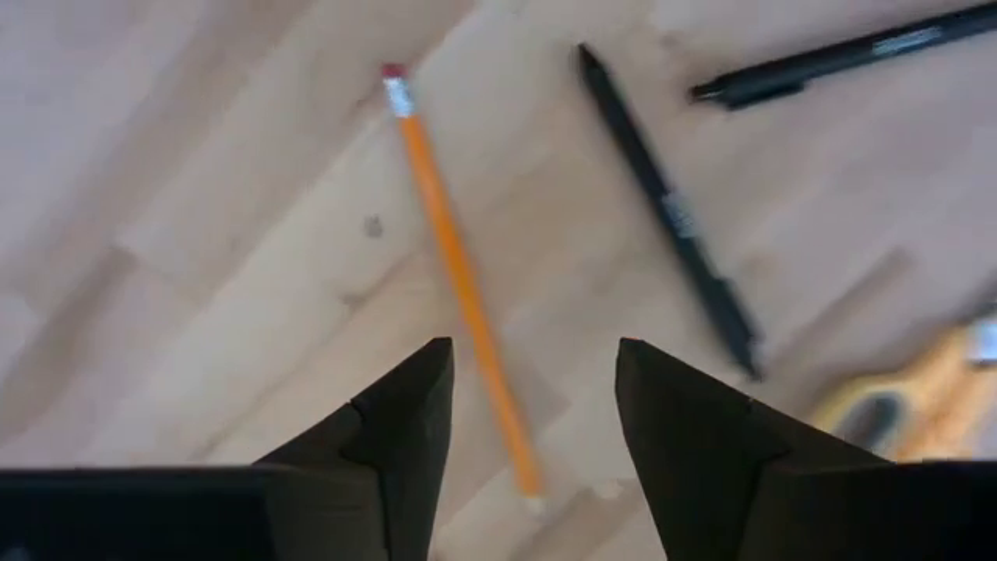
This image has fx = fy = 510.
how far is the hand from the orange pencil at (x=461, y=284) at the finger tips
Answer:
9.3 cm
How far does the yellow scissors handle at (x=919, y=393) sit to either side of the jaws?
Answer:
15.5 cm right
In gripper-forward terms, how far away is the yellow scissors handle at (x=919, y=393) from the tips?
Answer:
7.2 cm
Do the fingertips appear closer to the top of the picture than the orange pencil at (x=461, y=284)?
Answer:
no
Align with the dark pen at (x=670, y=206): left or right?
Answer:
right
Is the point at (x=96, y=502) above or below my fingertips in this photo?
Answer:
below
